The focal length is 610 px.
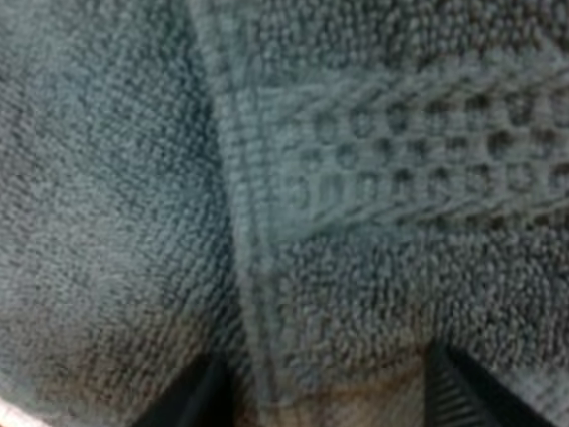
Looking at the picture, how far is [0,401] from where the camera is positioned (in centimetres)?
13.9

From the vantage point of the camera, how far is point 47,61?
114mm

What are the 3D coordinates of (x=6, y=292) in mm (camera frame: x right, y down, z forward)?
(-57, 16, 128)

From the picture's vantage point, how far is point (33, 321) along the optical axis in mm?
129

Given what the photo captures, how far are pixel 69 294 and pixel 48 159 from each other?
27mm

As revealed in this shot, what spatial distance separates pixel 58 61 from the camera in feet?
0.373

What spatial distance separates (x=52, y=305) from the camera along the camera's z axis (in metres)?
0.126

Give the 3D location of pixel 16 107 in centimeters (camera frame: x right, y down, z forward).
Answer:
(-5.0, -2.0, 11.6)

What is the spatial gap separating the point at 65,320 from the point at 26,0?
0.202 feet

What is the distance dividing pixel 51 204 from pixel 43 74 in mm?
24

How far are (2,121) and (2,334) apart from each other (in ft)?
0.150

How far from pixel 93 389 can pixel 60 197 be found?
43 mm

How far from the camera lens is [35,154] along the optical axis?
118 millimetres

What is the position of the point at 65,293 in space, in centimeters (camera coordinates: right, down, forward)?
(-4.4, 1.6, 12.5)

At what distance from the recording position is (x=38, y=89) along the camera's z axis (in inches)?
4.52

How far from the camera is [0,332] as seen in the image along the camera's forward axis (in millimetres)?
132

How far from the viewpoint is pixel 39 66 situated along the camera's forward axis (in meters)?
0.114
